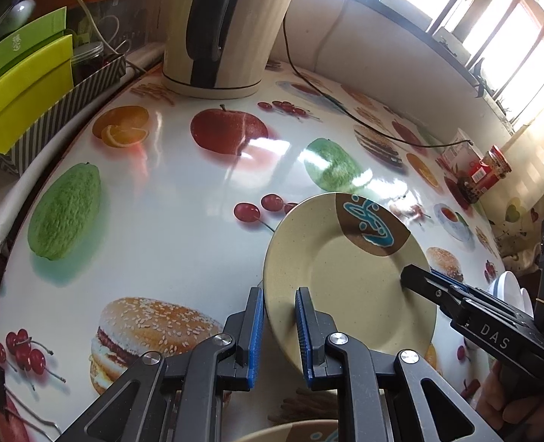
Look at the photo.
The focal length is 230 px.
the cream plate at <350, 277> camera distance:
5.9 in.
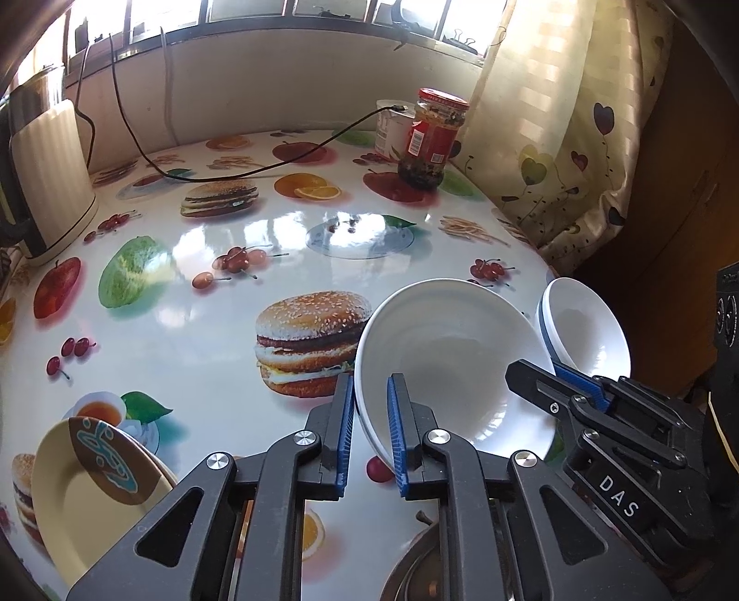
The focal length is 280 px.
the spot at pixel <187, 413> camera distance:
5.8 in.
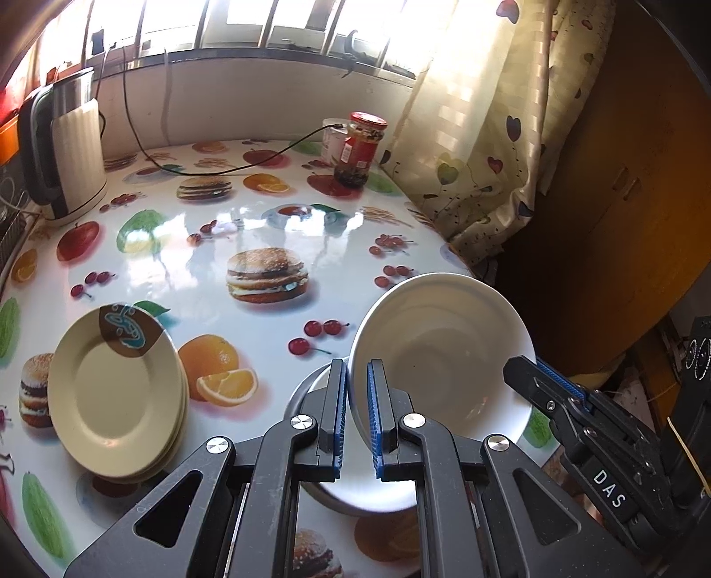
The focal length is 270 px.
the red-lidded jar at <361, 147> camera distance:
16.3 in.
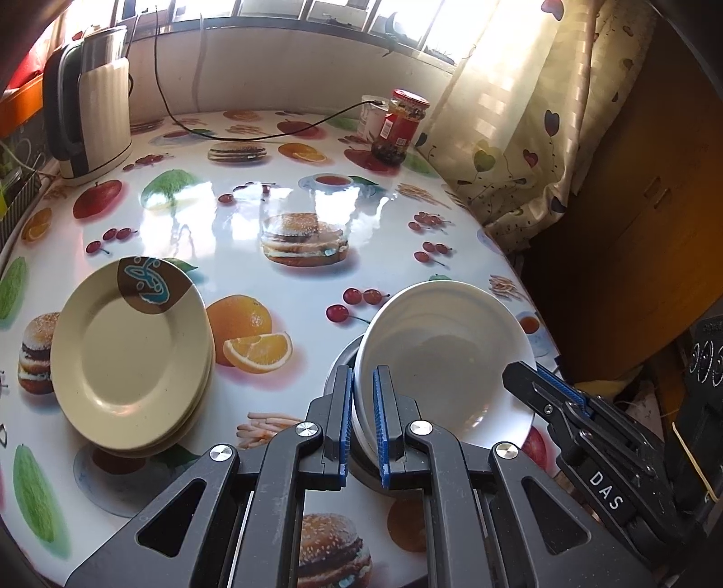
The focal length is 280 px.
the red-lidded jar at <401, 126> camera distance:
15.4 in.
